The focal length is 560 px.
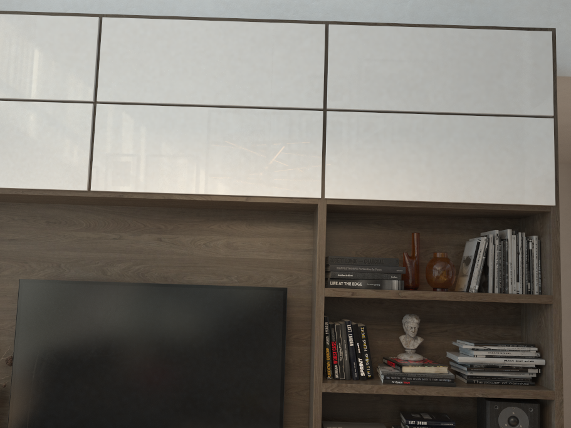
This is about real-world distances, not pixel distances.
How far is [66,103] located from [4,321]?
3.56 feet

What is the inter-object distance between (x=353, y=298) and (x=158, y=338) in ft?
3.03

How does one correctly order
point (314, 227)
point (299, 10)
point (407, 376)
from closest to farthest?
point (407, 376) < point (314, 227) < point (299, 10)

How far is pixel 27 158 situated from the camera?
2.38 m

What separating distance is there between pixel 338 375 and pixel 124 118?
1.45 m

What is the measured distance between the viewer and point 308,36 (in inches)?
96.6

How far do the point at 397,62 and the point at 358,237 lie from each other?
826mm

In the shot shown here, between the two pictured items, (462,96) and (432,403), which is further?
(432,403)

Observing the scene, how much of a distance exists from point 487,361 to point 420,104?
3.75ft

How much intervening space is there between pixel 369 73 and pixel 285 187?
2.05 feet

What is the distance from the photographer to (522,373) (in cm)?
241

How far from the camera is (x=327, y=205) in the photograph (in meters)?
2.42

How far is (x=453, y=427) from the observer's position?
241 centimetres

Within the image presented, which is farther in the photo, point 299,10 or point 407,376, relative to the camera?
point 299,10

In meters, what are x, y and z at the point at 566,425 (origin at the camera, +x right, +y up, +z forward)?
(2.30, -1.73, 4.56)

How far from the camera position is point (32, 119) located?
2.40m

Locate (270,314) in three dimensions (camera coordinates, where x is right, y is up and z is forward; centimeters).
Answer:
(-7, -46, 251)

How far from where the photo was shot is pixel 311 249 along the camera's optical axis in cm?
268

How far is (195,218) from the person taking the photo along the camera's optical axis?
2.69 meters

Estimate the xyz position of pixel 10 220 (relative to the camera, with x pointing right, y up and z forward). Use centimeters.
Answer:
(-133, -3, 268)

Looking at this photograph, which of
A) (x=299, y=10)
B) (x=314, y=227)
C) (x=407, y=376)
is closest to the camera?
(x=407, y=376)

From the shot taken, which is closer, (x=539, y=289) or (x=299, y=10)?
(x=539, y=289)

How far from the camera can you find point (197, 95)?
95.2 inches
